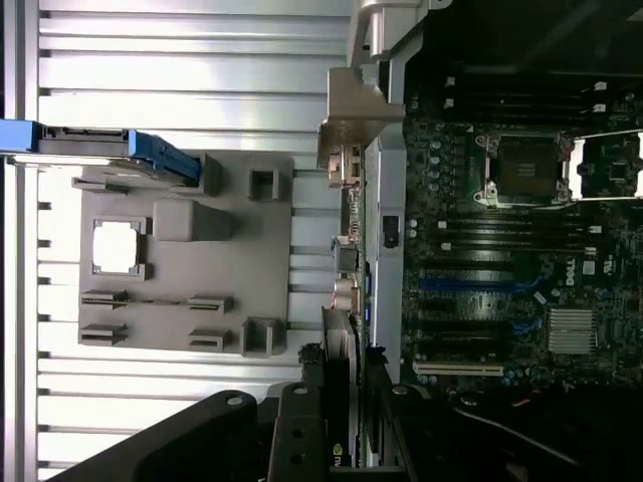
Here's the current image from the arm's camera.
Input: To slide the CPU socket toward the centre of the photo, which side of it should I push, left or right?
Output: Right
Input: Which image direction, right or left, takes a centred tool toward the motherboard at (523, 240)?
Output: Right
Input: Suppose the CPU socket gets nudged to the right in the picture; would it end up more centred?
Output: No
